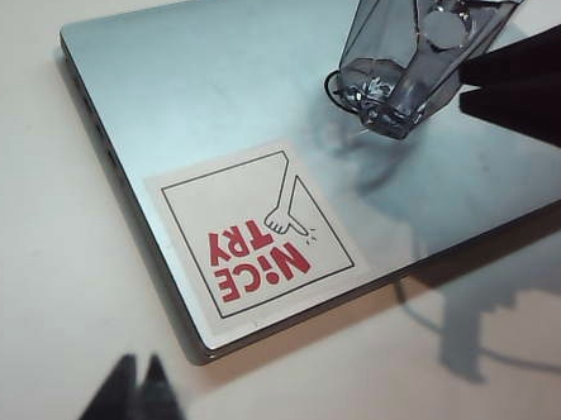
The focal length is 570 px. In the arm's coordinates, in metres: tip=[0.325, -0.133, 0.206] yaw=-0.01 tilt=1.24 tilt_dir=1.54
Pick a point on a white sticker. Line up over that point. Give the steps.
White sticker: pixel (256, 235)
Spot straight below the gripper: below the image
Gap right in the image ≈ 0.051 m
Gap up in the image ≈ 0.129 m
Image right, in the arm's axes = (cos(yaw), sin(yaw)) = (cos(-0.01), sin(-0.01)) = (1.000, -0.010)
Image up, in the arm's axes = (-sin(yaw), cos(yaw)) = (0.010, 1.000)
Move = gap right · image right + gap up · image up = 0.051 · (1.000, -0.010) + 0.129 · (0.010, 1.000) = (0.052, 0.128) m
Goal = tip + move = (0.325, -0.133) + (0.052, 0.128) = (0.377, -0.005) m
Length of the move = √(0.052² + 0.128²) = 0.138 m
Lined up already (within 0.02 m)? 0.138 ≥ 0.02, so no
